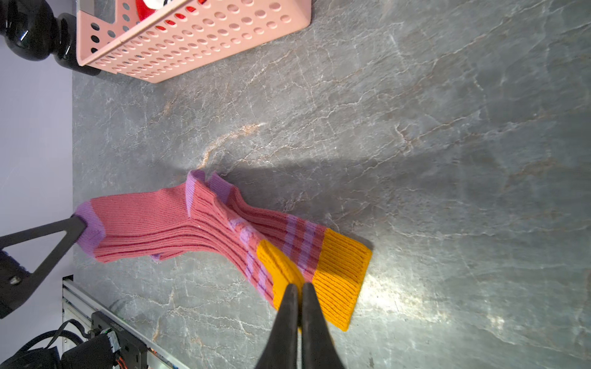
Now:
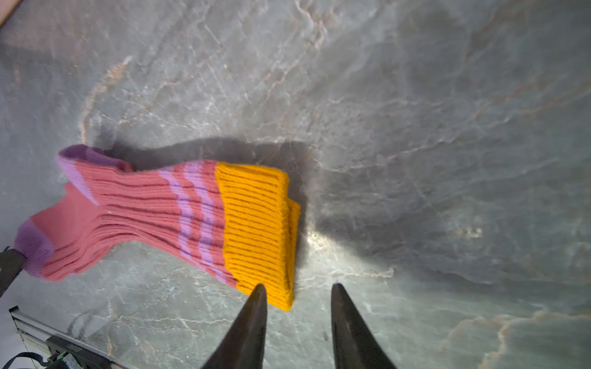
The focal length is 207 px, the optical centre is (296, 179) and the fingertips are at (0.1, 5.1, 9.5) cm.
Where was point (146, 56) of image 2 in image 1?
[276, 126]
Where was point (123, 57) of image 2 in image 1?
[258, 121]
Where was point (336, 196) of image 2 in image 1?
[401, 252]
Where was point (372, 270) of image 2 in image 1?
[421, 314]
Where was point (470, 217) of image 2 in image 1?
[502, 290]
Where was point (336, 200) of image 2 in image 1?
[401, 254]
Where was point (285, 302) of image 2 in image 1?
[345, 324]
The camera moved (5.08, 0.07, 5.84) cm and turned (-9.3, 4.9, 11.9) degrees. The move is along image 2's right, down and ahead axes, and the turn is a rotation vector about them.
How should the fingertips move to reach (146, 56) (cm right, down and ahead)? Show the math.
Match in image 1: (276, 126)
Lens distortion: small
With the camera's turn undone = (276, 126) rotated by (9.3, -4.9, -11.9) degrees = (241, 95)
Shift in x = 241 - 146 = 95 px
Pixels from centre = 241 - 296 = -55 px
Depth = (focal length · move right - pixels from centre · move ahead) / shift = (207 · 5.08 - (-55) · 5.84) / 95 = (1051.56 - (-321.2)) / 95 = 1372.76 / 95 = 14.5 cm
Right of the camera ≈ -10.6 cm
Down from the camera ≈ -8.1 cm
Offset = (right, down, depth) - fingertips = (-10.6, -8.1, 14.5) - (0.1, 5.1, 9.5) = (-10.7, -13.2, 5.0) cm
Would closing now pinch that exact spot? no
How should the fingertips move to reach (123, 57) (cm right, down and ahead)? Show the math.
Match in image 1: (258, 121)
Lens distortion: small
With the camera's turn undone = (258, 121) rotated by (9.3, -4.9, -11.9) degrees = (221, 93)
Shift in x = 221 - 123 = 98 px
Pixels from centre = 221 - 296 = -75 px
Depth = (focal length · move right - pixels from centre · move ahead) / shift = (207 · 5.08 - (-75) · 5.84) / 98 = (1051.56 - (-438)) / 98 = 1489.56 / 98 = 15.2 cm
Right of the camera ≈ -12.8 cm
Down from the camera ≈ -8.4 cm
Offset = (right, down, depth) - fingertips = (-12.8, -8.4, 15.2) - (0.1, 5.1, 9.5) = (-12.9, -13.5, 5.7) cm
Would closing now pinch that exact spot? no
